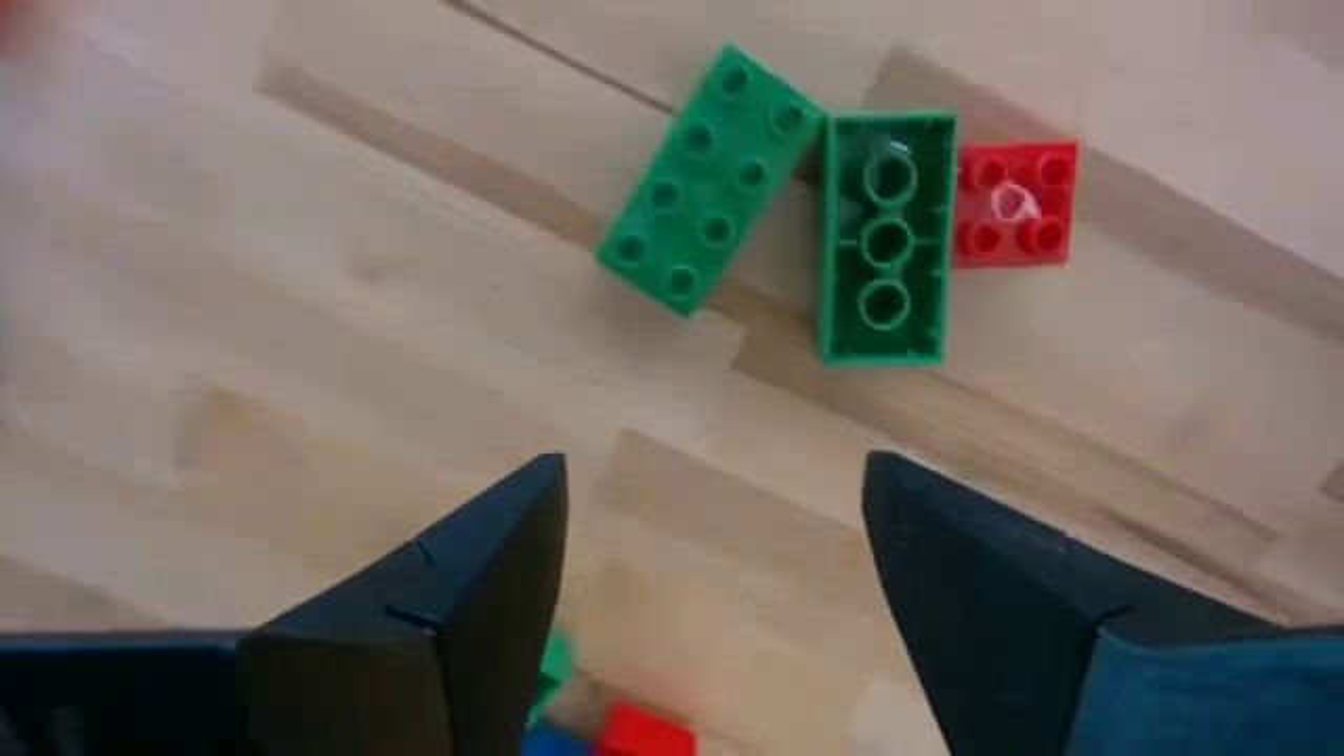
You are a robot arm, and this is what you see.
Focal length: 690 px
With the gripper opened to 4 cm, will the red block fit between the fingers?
Yes
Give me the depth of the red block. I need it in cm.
17.1 cm
